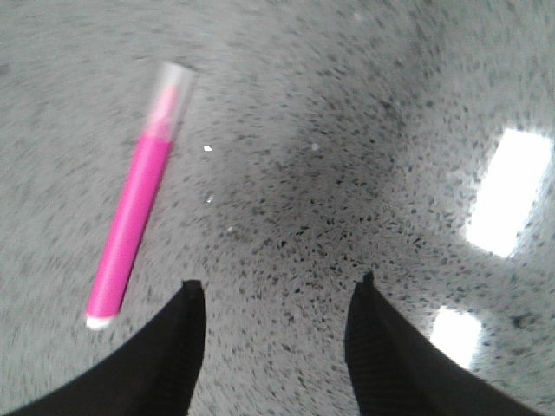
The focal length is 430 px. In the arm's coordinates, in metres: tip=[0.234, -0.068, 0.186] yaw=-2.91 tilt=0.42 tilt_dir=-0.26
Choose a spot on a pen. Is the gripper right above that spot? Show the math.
Pen: at (172, 93)
Going straight down, the gripper lands at: (337, 242)
Offset right in the image ~ -0.088 m
Offset up in the image ~ 0.063 m
Image right, in the arm's axes = (cos(yaw), sin(yaw)) = (cos(-2.91), sin(-2.91)) = (-0.973, -0.230)
Image up, in the arm's axes = (-sin(yaw), cos(yaw)) = (0.230, -0.973)
Move = offset right * image right + offset up * image up = -0.088 * (-0.973, -0.230) + 0.063 * (0.230, -0.973) = (0.100, -0.041) m
New position = tip + move = (0.234, -0.068) + (0.100, -0.041) = (0.334, -0.109) m
Distance to move = sqrt(0.100**2 + (-0.041)**2) = 0.108 m
Lined up (within 0.02 m)? 0.108 >= 0.02, so no
